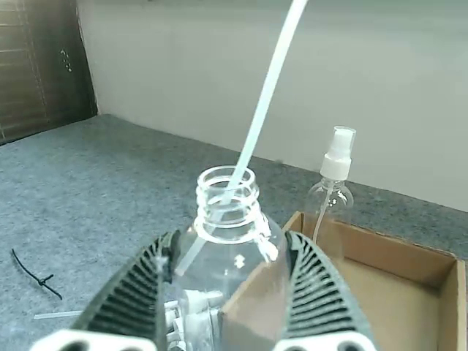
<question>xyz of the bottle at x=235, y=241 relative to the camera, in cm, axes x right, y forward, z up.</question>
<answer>(-0.2, 10.1, -2.0)</answer>
